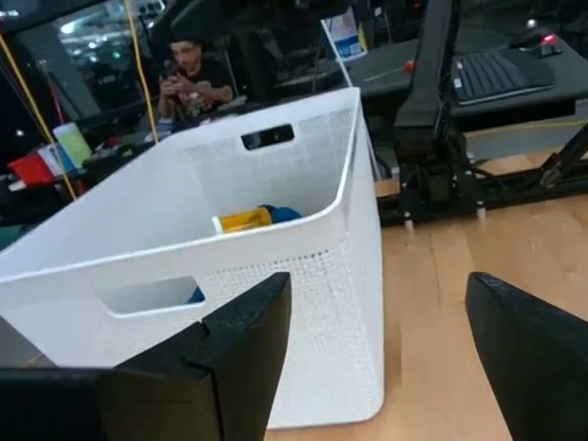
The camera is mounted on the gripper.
Prompt: distance the spot at pixel (402, 67) and the spot at pixel (53, 33)
(Unit: centimeters) Number only.
Response: 347

Prompt: distance the spot at pixel (464, 113) and the spot at pixel (69, 348)
(Unit: centimeters) Number only.
Response: 75

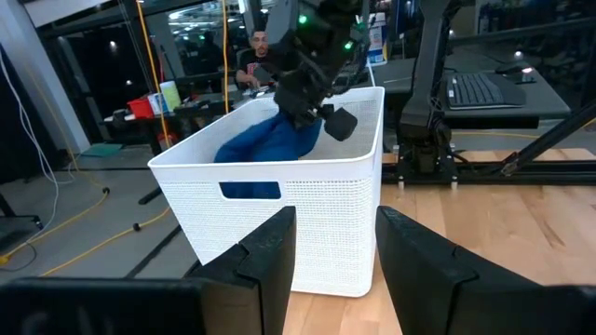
Prompt: distance the spot at pixel (180, 59) and the spot at pixel (171, 314)
(Unit: centimeters) Number only.
Response: 413

Prompt: distance the spot at pixel (142, 228) and the spot at pixel (372, 257)
(Unit: centimeters) Number only.
Response: 235

